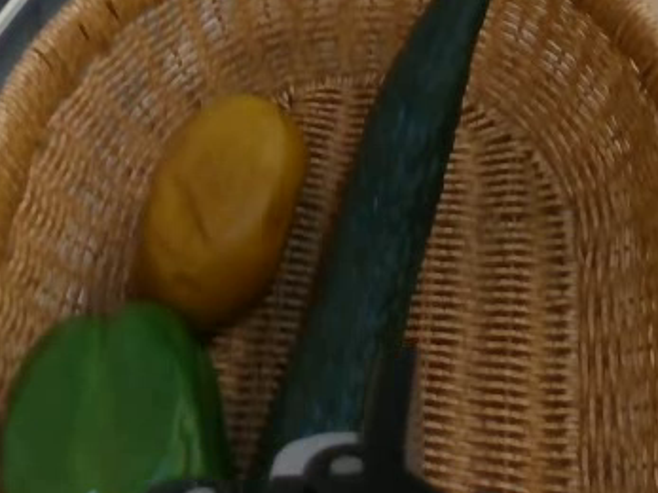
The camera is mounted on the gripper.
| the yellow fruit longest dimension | 8.7 centimeters |
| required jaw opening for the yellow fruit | 5.1 centimeters |
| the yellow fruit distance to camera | 41.7 centimeters |
